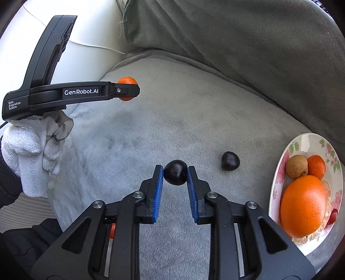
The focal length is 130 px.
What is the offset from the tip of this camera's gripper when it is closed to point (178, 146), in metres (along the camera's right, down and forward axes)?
(0.006, -0.022, 0.056)

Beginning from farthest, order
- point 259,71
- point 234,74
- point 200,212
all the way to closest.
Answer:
point 234,74 > point 259,71 > point 200,212

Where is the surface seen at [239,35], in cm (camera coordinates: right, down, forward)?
(8.9, -13.7, 12.6)

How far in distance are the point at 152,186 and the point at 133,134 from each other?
137 millimetres

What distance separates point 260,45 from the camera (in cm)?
11.4

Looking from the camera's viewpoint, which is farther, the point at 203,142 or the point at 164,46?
the point at 164,46

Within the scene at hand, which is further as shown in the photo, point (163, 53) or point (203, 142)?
point (163, 53)

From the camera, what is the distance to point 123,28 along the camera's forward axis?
231 mm

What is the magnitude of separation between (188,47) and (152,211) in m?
0.274

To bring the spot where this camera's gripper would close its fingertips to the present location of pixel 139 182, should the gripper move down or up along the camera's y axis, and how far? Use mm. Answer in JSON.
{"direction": "down", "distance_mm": 28}

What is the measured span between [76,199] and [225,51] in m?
0.364

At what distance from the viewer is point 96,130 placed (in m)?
0.231

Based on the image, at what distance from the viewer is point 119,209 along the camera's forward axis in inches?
2.41

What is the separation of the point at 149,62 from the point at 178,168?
283mm

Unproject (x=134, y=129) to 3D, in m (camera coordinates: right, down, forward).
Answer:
(-0.064, -0.010, 0.213)

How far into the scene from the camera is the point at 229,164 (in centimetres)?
14.5

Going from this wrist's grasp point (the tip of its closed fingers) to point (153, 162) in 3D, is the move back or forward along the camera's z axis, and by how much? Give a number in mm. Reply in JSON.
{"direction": "forward", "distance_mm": 52}

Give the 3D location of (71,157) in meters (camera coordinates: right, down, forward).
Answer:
(-0.212, 0.045, 0.214)

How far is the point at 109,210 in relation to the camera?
0.064 metres

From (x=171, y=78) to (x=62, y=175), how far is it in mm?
311

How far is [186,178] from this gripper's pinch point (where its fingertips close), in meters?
0.017

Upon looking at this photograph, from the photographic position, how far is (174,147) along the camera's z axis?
0.185 metres

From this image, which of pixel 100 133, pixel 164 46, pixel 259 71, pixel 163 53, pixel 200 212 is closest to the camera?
pixel 200 212

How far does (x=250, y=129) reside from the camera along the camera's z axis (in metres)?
0.172

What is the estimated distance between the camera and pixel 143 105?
0.763ft

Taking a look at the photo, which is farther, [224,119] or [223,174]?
[224,119]

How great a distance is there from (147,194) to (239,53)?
0.219m
